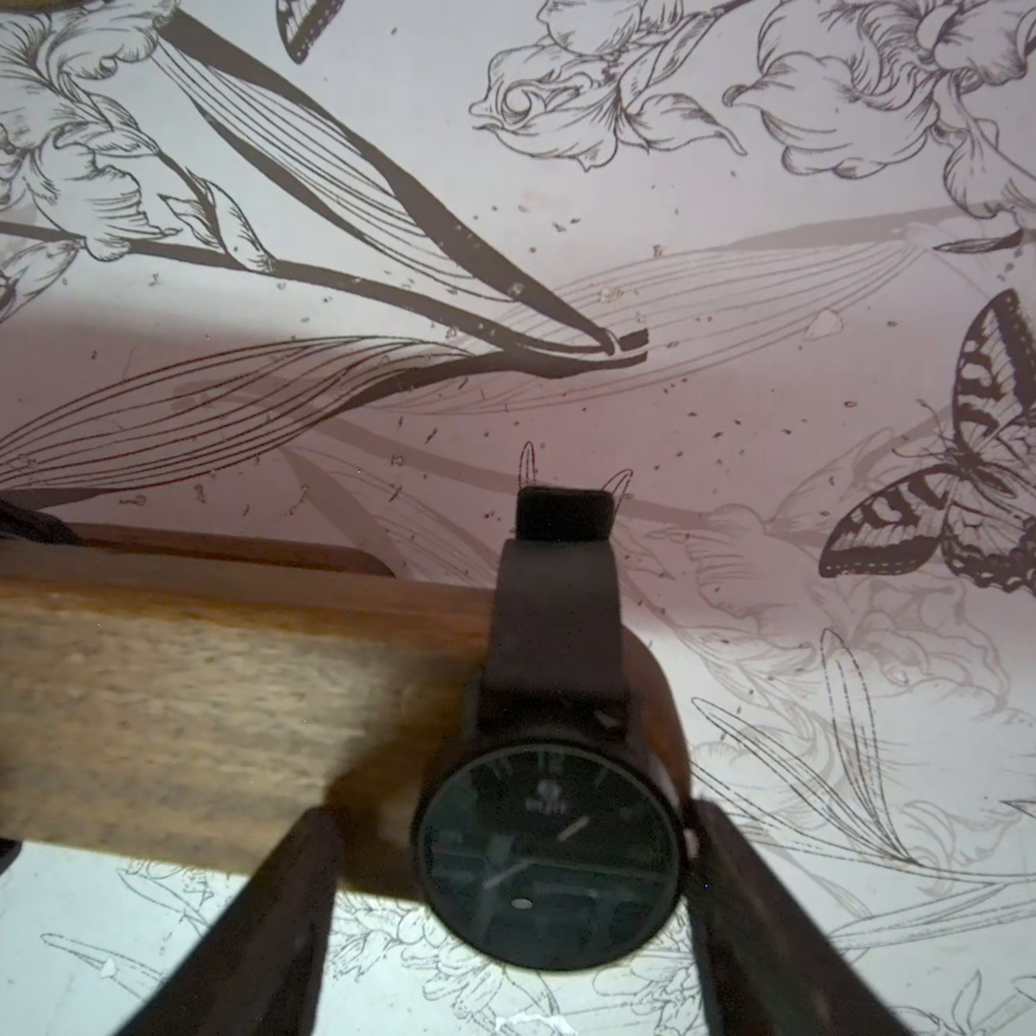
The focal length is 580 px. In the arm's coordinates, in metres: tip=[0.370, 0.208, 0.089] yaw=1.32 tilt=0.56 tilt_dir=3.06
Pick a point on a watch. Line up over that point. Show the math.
Watch: pixel (550, 832)
Spot straight below the gripper: (513, 840)
Gap right in the image ≈ 0.007 m
Gap up in the image ≈ 0.010 m
Image right, in the arm's axes = (cos(yaw), sin(yaw)) = (cos(1.32), sin(1.32)) = (0.248, 0.969)
Image up, in the arm's axes = (-sin(yaw), cos(yaw)) = (-0.969, 0.248)
Move = gap right * image right + gap up * image up = 0.007 * (0.248, 0.969) + 0.010 * (-0.969, 0.248) = (-0.008, 0.009) m
Goal = tip + move = (0.370, 0.208) + (-0.008, 0.009) = (0.362, 0.217) m
Length of the move = sqrt((-0.008)^2 + 0.009^2) = 0.012 m
Already lined up (within 0.02 m)? 0.012 < 0.02, so yes
